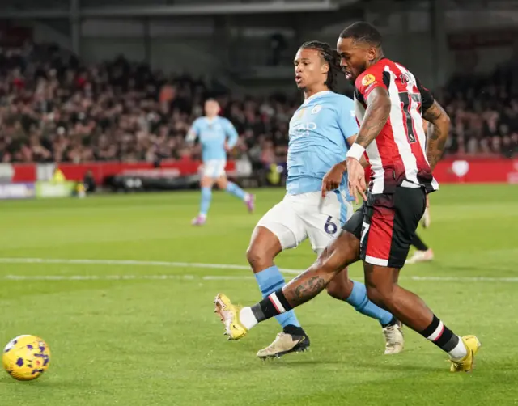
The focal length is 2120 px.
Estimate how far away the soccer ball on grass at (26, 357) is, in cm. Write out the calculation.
Opposite edges: (2, 357), (50, 357)
Real size ≈ 29.8 cm
Apparent size = 50 − 2 = 48 px
Distance = focal length × real size / apparent size = 2120 × 29.8 / 48 = 1316.2 cm
